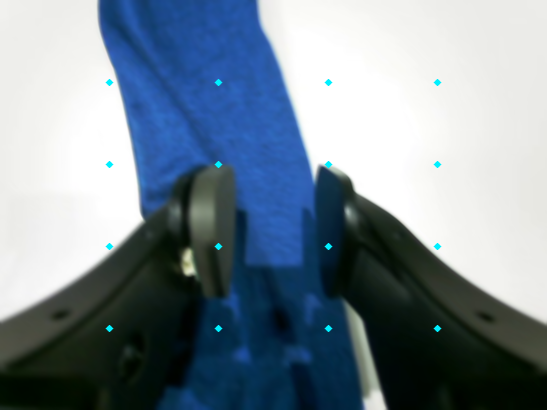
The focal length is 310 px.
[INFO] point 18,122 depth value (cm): 21.2
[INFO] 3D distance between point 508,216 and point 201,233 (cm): 18.9
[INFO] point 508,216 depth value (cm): 18.2
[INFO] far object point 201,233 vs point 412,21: point 412,21
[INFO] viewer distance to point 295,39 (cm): 20.4
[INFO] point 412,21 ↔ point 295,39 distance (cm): 7.9
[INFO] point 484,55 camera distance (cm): 19.5
